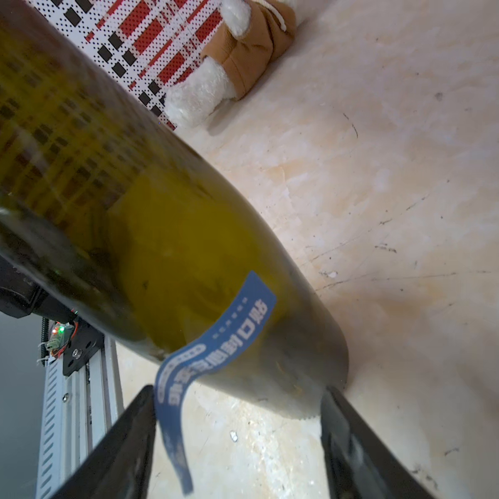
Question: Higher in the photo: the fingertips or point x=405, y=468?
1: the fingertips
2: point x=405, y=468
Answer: 1

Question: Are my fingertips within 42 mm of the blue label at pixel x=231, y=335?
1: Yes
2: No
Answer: 1

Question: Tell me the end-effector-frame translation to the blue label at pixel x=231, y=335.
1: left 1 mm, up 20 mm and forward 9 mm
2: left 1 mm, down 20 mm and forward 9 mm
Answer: 1

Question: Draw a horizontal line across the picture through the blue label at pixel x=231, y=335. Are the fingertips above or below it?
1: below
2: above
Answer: 1

